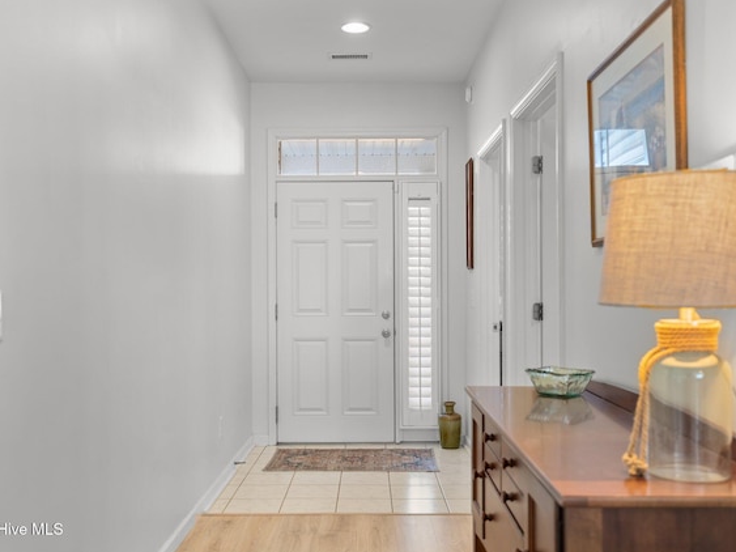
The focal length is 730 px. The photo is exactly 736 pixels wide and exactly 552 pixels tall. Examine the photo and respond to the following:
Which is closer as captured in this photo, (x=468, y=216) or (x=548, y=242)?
(x=548, y=242)

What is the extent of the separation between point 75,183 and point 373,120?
3517 mm

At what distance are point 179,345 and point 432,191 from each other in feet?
8.69

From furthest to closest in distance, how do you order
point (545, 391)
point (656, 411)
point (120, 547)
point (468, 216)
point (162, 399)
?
point (468, 216) → point (162, 399) → point (120, 547) → point (545, 391) → point (656, 411)

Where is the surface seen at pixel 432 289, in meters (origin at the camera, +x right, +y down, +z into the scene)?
(0.47, 0.10, 5.41)

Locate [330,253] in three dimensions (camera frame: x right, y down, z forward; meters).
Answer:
(-0.28, -0.17, 5.41)

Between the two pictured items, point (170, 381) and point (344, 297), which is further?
point (344, 297)

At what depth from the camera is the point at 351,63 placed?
193 inches

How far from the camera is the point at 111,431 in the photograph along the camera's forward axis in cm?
243

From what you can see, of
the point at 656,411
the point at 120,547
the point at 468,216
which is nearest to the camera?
the point at 656,411

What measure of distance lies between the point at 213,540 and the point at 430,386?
246cm

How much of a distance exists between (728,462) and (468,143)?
418cm

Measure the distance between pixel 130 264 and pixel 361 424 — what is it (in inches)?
123

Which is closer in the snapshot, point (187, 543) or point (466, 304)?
point (187, 543)

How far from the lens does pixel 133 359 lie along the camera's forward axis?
8.74 ft

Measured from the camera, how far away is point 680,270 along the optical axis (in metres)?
1.18

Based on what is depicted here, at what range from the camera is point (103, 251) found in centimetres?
236

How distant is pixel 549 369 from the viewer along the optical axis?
7.39 feet

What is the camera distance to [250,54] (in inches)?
186

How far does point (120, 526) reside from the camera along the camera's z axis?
249 cm

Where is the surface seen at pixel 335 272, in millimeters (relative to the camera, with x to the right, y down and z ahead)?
(-243, -24, 5408)

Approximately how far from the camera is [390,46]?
457 cm

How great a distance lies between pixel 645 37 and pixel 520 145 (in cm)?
164
